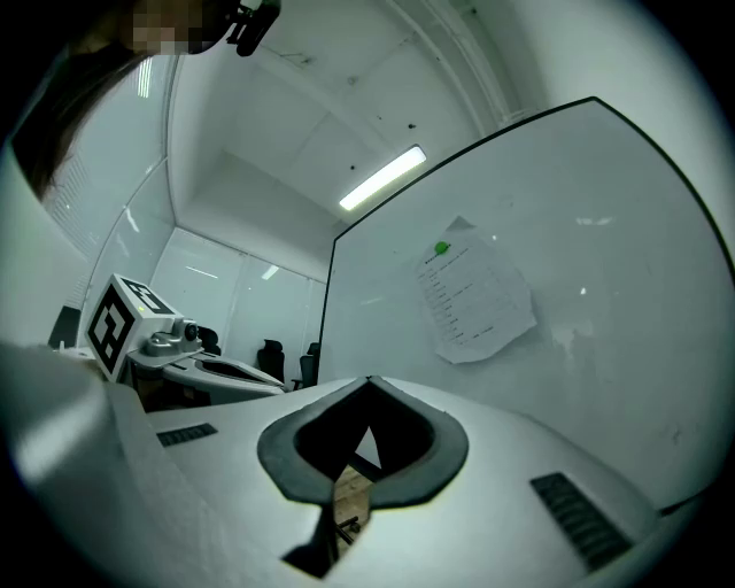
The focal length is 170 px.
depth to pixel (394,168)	1.627 m
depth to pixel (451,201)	0.414 m
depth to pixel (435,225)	0.437 m
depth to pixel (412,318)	0.416 m
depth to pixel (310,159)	2.173 m
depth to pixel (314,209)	3.203 m
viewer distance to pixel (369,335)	0.516 m
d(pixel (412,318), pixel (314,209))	3.491 m
